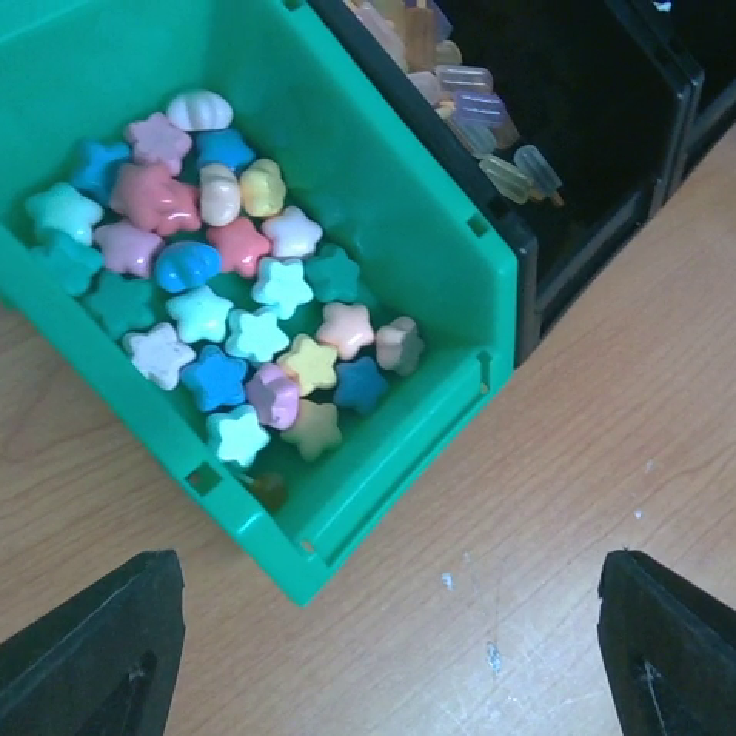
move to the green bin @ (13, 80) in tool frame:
11.2 cm left / 7.6 cm up / 12.3 cm forward
